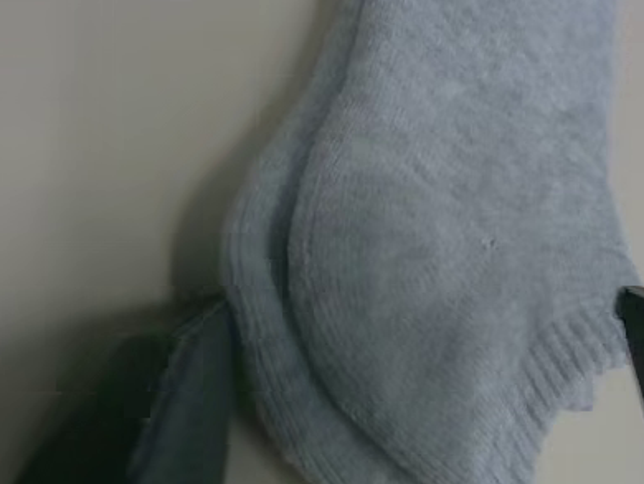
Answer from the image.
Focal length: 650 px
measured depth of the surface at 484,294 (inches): 4
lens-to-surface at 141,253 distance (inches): 4
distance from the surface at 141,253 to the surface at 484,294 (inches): 2
